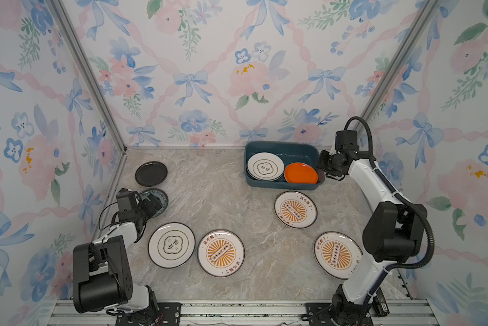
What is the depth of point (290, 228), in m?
0.94
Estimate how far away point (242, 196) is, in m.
1.04
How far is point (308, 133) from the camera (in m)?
1.21
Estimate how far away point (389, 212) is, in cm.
49.7
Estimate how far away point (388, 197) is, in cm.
52.9
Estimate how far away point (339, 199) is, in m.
1.04
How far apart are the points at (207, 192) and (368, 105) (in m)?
0.82
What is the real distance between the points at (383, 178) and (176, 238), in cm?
71.0
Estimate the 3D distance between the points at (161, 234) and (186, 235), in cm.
9.7
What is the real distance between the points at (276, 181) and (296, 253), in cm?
32.9
